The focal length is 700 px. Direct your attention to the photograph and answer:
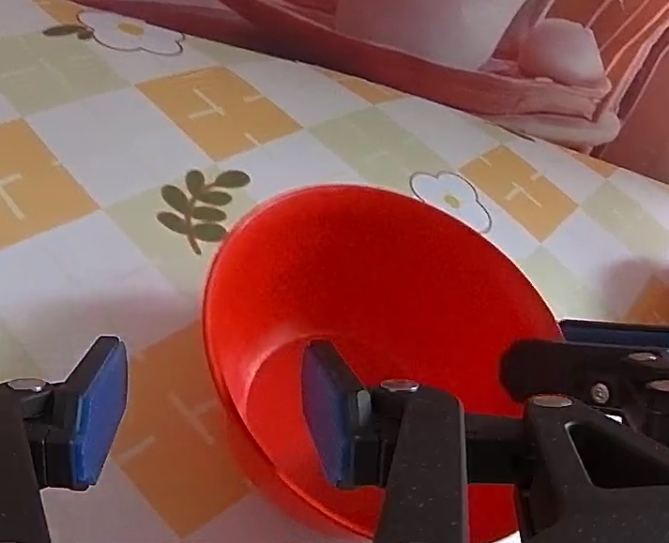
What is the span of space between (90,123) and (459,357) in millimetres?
172

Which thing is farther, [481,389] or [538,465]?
[481,389]

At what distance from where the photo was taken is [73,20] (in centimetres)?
31.9

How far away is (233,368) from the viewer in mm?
196

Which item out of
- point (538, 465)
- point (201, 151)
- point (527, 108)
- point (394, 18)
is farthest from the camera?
point (527, 108)

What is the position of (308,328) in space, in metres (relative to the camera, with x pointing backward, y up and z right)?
(-0.219, -0.018, -0.008)

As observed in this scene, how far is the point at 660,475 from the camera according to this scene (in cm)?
8.1

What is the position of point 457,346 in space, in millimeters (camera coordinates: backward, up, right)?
(-220, -24, 39)

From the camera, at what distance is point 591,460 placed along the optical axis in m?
0.091

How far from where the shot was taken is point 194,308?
23.4 centimetres

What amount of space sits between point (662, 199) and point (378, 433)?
39.4cm

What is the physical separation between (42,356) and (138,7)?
25.9 cm

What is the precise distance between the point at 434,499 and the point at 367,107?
0.301 meters

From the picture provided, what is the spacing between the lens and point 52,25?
0.306 metres

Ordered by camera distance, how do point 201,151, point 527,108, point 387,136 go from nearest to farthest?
1. point 201,151
2. point 387,136
3. point 527,108

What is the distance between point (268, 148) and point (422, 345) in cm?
12.4

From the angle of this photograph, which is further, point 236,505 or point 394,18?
point 394,18

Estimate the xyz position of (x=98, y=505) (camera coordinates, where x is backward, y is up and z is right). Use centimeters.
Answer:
(-17.9, -6.6, -6.2)

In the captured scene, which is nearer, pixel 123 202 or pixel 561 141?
pixel 123 202

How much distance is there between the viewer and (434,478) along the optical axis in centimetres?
8.1

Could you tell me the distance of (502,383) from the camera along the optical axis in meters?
0.212

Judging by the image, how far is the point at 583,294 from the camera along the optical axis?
1.060 feet

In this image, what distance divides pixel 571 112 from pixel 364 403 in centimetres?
47.6
